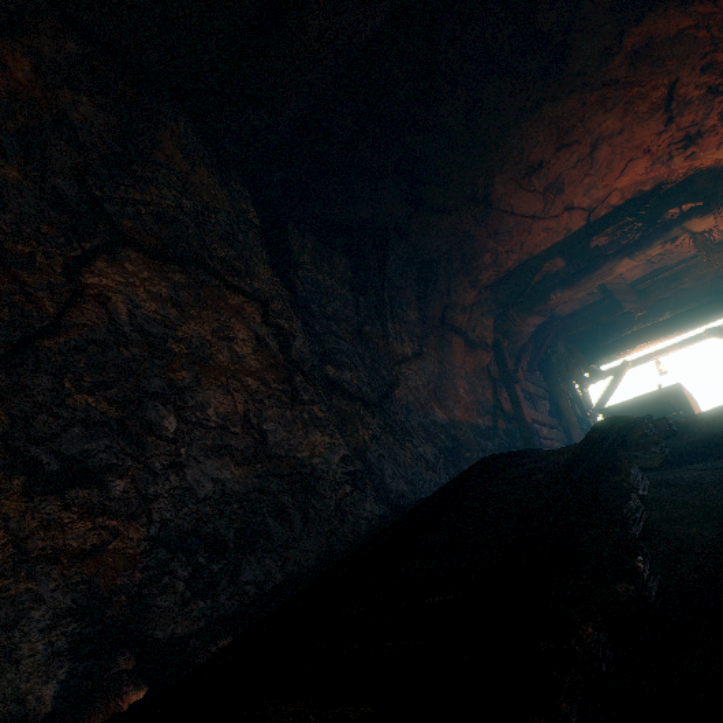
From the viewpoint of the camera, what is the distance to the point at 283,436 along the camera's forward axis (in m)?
4.16

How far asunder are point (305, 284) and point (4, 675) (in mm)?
4855

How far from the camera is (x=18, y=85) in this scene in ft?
11.0

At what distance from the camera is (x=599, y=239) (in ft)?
26.7

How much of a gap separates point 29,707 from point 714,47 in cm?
850

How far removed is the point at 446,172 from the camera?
614cm

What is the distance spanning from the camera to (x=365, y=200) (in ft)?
20.4

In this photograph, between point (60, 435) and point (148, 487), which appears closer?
point (60, 435)

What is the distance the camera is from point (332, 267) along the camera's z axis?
6384 millimetres

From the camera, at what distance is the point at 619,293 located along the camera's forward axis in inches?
350

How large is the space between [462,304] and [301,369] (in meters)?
4.25

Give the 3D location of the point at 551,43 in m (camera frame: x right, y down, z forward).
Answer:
(1.95, -3.29, 4.90)

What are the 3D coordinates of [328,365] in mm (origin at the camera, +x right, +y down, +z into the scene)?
(-413, 57, 5367)

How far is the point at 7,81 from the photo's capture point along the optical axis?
3.28m

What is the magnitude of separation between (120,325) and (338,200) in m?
3.57

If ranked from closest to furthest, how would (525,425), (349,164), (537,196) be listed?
(349,164)
(537,196)
(525,425)

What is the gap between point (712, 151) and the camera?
6009 millimetres

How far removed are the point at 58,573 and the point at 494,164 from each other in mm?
6495

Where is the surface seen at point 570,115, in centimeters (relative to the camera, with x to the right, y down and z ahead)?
(256, -302, 579)

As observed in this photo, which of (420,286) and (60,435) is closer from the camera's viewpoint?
(60,435)

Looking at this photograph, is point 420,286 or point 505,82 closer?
point 505,82

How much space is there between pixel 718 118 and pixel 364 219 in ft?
14.4

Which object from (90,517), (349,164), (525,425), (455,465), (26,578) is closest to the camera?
(26,578)
